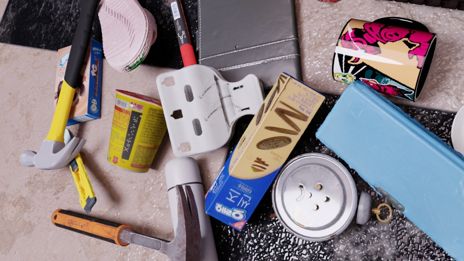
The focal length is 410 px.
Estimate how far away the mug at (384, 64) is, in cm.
50.5
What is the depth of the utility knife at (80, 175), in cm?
68.8
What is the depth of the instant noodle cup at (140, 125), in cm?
63.6
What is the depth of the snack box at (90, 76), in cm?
75.9
